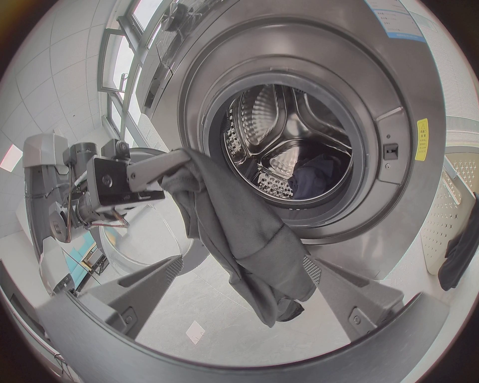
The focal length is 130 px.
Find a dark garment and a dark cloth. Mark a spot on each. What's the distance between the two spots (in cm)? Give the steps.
Dark garment: at (311, 178), depth: about 32.5 cm
Dark cloth: at (250, 241), depth: about 12.6 cm
Difference across the image: about 20.5 cm
Depth difference = 32.5 - 12.6 = 19.9 cm
Straight-line distance = sqrt(difference across the image^2 + depth difference^2) = sqrt(20.5^2 + 19.9^2) = 28.6 cm
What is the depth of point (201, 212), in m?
0.127
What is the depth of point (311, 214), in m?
0.269
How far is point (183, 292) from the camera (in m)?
0.591
